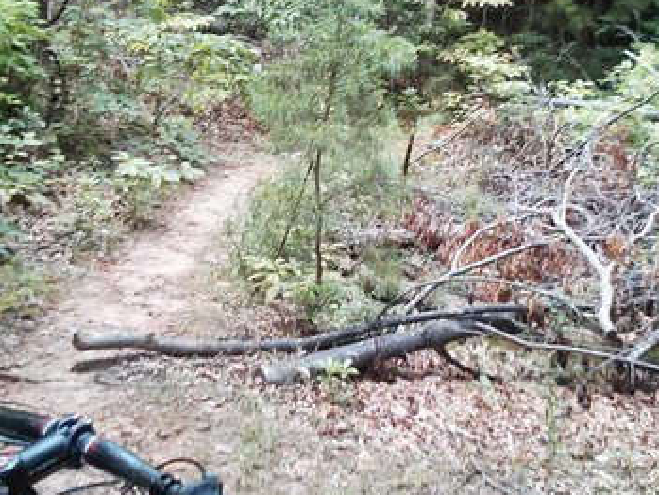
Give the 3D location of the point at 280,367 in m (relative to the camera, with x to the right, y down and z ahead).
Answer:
(-0.31, 0.77, 5.57)

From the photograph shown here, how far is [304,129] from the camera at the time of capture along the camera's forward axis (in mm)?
6166

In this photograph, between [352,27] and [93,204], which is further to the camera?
[93,204]

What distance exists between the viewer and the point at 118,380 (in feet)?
17.3

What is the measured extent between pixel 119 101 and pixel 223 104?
2322 millimetres

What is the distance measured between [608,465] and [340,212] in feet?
9.72

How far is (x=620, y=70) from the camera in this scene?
10.9 meters

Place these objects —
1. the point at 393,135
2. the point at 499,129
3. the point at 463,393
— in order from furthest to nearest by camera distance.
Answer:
the point at 499,129 > the point at 393,135 > the point at 463,393

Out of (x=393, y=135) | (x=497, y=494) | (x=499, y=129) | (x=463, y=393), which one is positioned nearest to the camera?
(x=497, y=494)

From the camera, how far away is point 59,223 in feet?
23.0

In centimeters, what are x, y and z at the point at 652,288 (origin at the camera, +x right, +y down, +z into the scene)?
(244, 30, 631)

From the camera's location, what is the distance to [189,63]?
9798 mm

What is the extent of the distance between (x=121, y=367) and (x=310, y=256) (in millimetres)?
1989

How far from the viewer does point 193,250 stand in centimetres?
731

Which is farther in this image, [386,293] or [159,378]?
[386,293]

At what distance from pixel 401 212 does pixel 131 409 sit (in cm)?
332

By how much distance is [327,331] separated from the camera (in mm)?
6230

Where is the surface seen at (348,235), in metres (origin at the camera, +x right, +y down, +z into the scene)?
(0.17, -0.12, 7.33)

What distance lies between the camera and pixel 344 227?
7.30 metres

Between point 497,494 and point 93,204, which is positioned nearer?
point 497,494

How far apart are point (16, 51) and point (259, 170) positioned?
275 centimetres

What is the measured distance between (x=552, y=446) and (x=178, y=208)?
439 centimetres

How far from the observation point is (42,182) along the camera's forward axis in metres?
7.36
